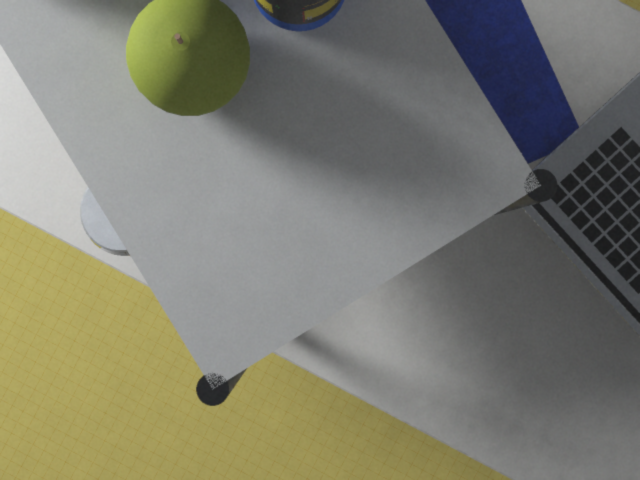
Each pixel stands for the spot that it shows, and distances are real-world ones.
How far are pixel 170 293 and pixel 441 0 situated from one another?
69.9 centimetres

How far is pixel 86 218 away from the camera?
949 mm

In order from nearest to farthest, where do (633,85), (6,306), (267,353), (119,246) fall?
(267,353)
(119,246)
(633,85)
(6,306)

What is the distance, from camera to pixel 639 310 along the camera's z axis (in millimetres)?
1074

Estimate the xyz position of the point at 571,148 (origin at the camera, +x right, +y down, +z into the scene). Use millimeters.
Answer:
(278, -101, 1078)

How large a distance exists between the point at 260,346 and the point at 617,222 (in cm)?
68.6

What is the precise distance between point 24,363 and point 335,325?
38.50 inches

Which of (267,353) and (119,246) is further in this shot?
(119,246)

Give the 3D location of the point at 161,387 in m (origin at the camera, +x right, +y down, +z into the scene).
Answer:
(-0.302, 0.281, 1.859)

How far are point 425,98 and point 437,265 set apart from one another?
23.66 inches

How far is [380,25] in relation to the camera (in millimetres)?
501

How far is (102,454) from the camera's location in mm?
1856

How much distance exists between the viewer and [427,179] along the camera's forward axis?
499mm

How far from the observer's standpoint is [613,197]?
1076 mm

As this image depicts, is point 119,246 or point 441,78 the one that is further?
point 119,246

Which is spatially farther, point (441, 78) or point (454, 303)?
point (454, 303)

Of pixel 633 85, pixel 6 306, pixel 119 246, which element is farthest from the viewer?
pixel 6 306

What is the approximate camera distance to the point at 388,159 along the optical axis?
0.50 metres

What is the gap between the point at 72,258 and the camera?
1865 mm

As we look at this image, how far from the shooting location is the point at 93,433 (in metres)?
1.86

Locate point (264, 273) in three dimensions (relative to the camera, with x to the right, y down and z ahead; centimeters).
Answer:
(-2.8, 1.7, 49.8)

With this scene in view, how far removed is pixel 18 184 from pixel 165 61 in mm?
696

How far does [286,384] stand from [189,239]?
1.39m
